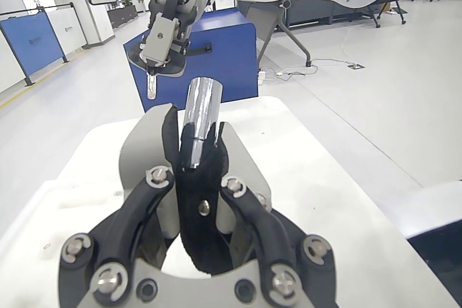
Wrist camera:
### Could a parallel gripper set to 0.3 in close around the cylinder @ x=198, y=136? Answer yes or no.
no

### Looking at this photo, what's the depth of the cylinder @ x=198, y=136 (inches)? Digits only.
4.8

